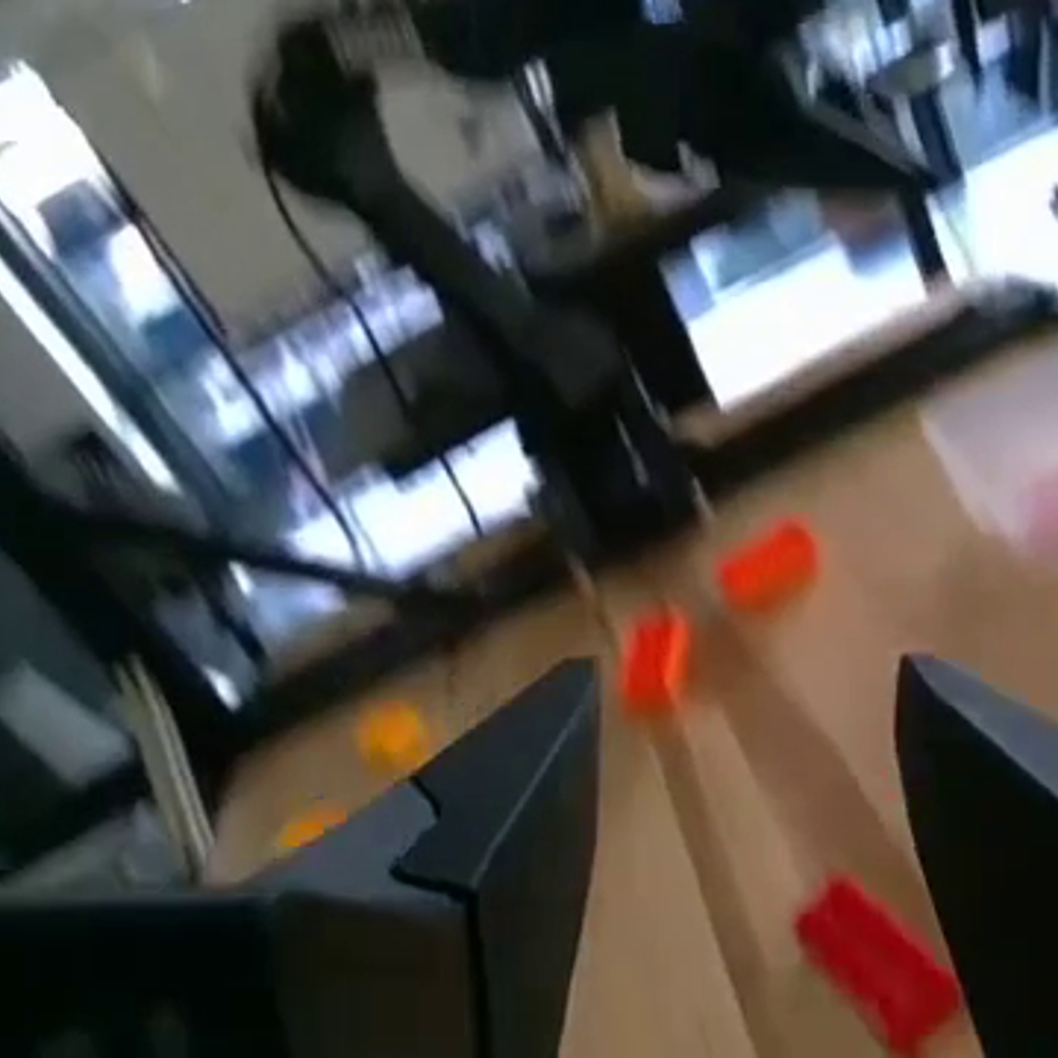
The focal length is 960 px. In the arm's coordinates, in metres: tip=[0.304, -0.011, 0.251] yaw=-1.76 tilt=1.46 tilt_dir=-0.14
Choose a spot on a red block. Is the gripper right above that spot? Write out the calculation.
Red block: pixel (865, 950)
Going straight down, the gripper lands: below the image
Gap right in the image ≈ -0.044 m
Gap up in the image ≈ 0.155 m
Image right, in the arm's axes = (cos(yaw), sin(yaw)) = (cos(-1.76), sin(-1.76)) = (-0.188, -0.982)
Image up, in the arm's axes = (-sin(yaw), cos(yaw)) = (0.982, -0.188)
Move = gap right × image right + gap up × image up = -0.044 × (-0.188, -0.982) + 0.155 × (0.982, -0.188) = (0.160, 0.014) m
Goal = tip + move = (0.304, -0.011) + (0.160, 0.014) = (0.464, 0.003) m
Distance to move = √(0.160² + 0.014²) = 0.161 m
Lined up (within 0.02 m)? 0.161 ≥ 0.02, so no
